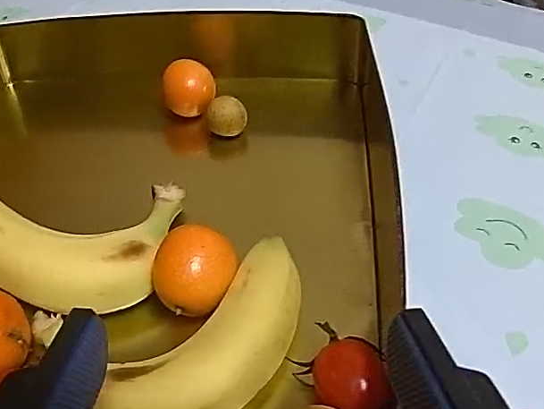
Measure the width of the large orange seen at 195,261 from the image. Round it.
around 3 cm
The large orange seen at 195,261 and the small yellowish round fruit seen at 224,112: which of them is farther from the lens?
the small yellowish round fruit
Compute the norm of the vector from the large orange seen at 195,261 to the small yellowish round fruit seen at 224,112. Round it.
around 13 cm
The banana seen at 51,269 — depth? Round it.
around 22 cm
